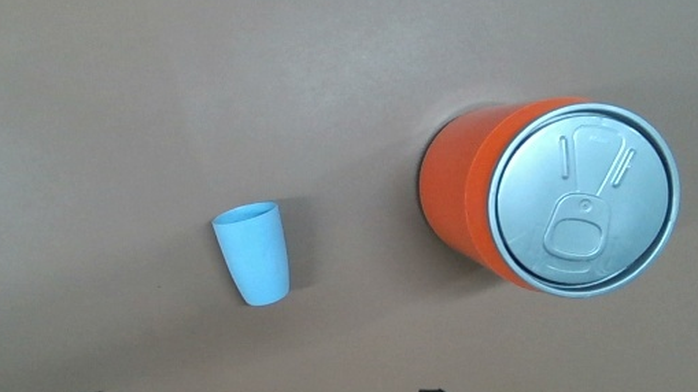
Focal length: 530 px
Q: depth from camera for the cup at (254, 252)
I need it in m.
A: About 0.595 m
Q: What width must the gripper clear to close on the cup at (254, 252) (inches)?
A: About 2.9 in
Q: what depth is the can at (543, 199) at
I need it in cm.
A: About 45.0 cm
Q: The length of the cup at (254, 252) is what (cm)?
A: About 12.0 cm
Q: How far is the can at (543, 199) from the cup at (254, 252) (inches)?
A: About 11.9 in
